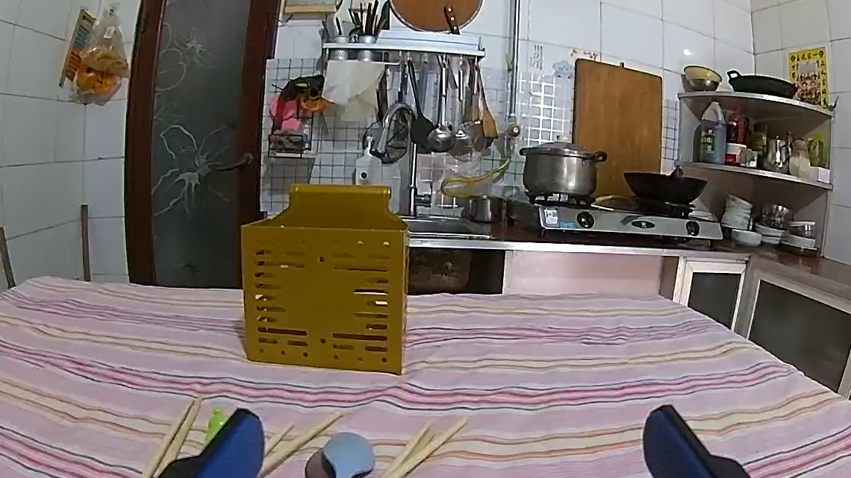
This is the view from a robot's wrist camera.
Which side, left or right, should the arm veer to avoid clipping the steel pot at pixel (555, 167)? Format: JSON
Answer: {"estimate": "left"}
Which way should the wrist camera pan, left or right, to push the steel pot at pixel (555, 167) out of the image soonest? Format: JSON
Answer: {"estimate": "left"}
